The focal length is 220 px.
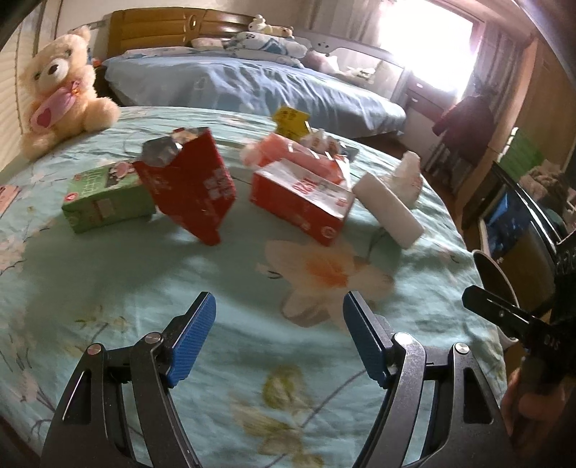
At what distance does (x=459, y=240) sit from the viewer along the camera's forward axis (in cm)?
25.9

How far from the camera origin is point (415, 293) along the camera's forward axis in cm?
17.2

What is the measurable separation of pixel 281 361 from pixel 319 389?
2.9 cm

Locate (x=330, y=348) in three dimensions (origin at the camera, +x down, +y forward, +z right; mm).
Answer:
(71, 126, 33)

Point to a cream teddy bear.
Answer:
(61, 90)

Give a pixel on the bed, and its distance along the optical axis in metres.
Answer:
(108, 324), 0.099 metres

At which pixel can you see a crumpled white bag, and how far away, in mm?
[407, 176], 236 mm

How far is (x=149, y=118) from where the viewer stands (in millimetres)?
292

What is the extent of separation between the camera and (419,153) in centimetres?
209.6

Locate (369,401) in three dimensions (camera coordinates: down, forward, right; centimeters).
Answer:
(10.4, 10.3, 5.8)

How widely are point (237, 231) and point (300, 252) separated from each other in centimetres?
5.3

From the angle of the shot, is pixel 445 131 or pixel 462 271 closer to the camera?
pixel 462 271

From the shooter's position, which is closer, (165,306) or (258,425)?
(258,425)

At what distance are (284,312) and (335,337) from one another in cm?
3.8

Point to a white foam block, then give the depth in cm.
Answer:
[389,209], 17.9 cm

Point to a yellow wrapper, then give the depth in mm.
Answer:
[290, 121], 285 mm

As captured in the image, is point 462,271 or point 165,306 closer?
point 165,306

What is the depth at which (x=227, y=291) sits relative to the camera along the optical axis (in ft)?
0.456

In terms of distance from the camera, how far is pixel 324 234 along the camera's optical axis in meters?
0.178

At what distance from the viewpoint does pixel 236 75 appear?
17.01 inches

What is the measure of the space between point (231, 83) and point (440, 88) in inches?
101.44

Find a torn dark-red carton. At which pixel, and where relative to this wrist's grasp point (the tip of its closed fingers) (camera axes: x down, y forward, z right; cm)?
(194, 187), offset (-6.5, -0.2, -5.1)

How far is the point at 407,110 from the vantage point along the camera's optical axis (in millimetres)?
1967
